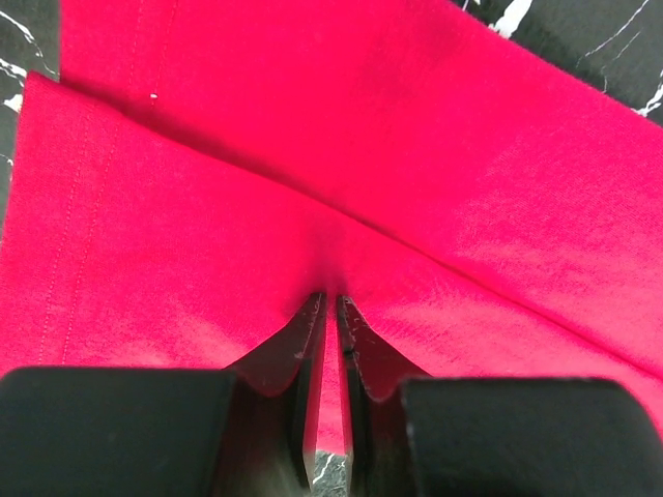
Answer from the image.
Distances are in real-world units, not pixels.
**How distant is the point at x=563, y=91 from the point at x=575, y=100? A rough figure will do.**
~5 mm

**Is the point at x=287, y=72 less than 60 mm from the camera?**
no

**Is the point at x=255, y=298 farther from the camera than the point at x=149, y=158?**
yes

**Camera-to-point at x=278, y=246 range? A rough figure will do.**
~137 mm

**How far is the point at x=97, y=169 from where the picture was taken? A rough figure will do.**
~119 mm

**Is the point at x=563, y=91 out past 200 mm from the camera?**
no

